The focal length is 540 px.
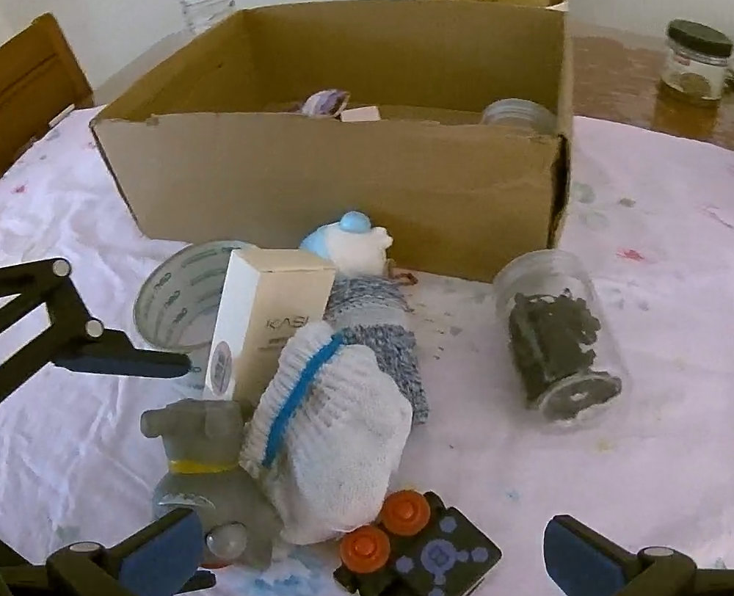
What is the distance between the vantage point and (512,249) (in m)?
0.292

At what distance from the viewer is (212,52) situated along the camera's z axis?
0.427 meters

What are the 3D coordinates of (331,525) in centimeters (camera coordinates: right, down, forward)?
(-1.4, 8.5, 19.4)

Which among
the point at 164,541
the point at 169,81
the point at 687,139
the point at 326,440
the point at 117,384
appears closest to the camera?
the point at 164,541

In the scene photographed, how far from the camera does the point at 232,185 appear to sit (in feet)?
1.053

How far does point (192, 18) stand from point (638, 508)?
66.6 cm

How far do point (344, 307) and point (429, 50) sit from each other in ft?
0.940

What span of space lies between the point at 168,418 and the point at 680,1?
144.4 centimetres

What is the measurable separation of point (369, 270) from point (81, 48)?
190.4cm

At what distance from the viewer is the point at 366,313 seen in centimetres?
25.8

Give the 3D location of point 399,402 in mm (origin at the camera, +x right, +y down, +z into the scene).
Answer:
(13, 40, 207)

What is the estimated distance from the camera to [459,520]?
7.72 inches

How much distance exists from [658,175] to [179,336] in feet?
1.208

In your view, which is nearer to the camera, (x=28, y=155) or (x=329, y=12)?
(x=329, y=12)

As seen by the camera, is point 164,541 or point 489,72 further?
point 489,72

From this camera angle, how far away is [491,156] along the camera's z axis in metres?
0.252

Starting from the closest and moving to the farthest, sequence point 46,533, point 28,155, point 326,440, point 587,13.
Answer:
point 326,440
point 46,533
point 28,155
point 587,13

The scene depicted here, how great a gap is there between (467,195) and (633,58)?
0.466 meters

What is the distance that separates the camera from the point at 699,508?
207 mm

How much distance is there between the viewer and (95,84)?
5.654ft

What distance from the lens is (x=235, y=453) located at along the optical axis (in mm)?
213

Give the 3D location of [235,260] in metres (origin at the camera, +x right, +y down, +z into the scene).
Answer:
(-0.055, -0.017, 0.228)

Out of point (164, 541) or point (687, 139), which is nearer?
point (164, 541)
